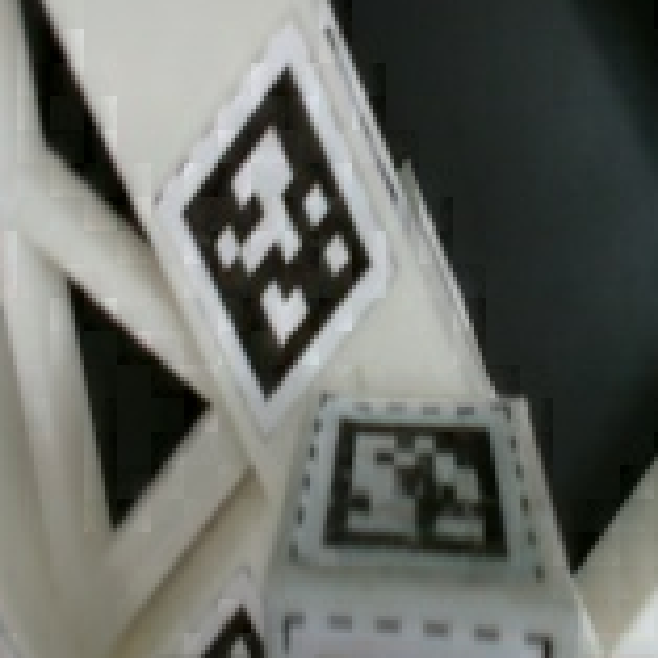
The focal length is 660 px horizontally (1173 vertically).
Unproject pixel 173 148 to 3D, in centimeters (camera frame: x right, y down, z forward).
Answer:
(-2.3, -1.5, 10.1)

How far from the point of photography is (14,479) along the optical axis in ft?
0.412

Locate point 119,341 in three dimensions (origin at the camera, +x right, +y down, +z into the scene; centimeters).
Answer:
(-6.4, 0.2, 20.6)

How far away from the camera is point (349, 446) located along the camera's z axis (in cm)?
8.0

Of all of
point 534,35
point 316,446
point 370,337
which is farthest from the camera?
point 534,35

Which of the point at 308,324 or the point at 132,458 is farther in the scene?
the point at 132,458

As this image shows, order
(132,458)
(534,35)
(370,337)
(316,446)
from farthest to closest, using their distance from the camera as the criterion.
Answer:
(132,458) > (534,35) > (370,337) > (316,446)

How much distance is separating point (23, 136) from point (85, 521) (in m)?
0.040

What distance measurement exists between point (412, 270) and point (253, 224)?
0.024 metres

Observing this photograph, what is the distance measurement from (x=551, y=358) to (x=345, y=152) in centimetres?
11.8

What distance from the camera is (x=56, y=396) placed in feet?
0.393

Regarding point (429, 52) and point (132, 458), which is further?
point (132, 458)

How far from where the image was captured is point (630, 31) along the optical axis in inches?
7.16

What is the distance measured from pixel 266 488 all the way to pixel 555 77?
0.397ft

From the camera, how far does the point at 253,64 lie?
98 millimetres

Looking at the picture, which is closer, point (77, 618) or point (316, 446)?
point (316, 446)

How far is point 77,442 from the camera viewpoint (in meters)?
0.124

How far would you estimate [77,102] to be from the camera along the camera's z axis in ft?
0.643

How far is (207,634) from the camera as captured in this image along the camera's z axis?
0.109 meters

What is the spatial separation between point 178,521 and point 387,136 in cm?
9.9

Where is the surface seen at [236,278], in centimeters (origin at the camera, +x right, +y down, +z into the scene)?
(-1.4, -0.4, 10.2)

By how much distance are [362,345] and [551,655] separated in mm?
45

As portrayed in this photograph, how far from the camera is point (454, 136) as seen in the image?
18.9 centimetres
